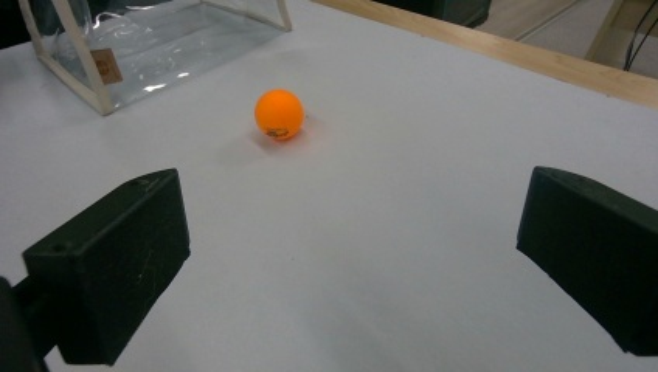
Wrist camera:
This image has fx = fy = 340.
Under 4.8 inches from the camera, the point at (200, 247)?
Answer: no
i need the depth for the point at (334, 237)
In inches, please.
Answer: About 8.6 inches from the camera.
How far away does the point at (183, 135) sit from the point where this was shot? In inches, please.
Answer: 11.9 inches from the camera.
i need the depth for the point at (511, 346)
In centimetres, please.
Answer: 16.6 centimetres or so.
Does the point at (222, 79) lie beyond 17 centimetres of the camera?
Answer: yes
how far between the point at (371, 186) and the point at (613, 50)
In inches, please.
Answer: Straight line: 58.0 inches.
